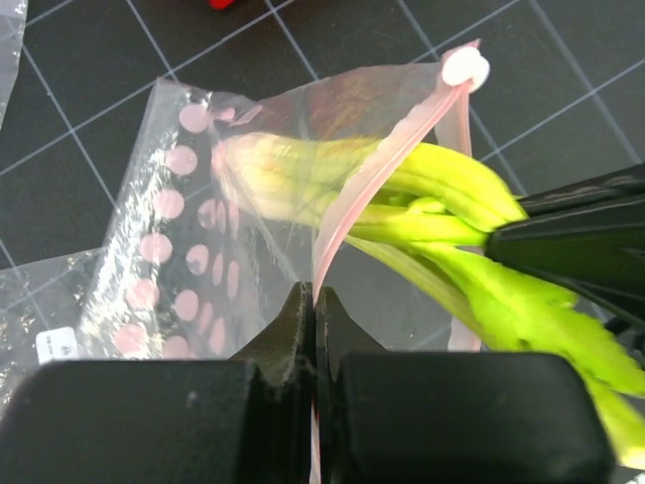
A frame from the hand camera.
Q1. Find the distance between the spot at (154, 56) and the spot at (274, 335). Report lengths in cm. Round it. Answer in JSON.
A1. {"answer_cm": 35}

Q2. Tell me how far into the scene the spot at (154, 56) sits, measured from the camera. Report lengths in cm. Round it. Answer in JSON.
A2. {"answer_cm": 35}

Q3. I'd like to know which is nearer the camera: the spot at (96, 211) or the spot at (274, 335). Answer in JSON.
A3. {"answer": "spot at (274, 335)"}

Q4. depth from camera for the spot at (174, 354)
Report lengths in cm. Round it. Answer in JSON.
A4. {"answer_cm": 34}

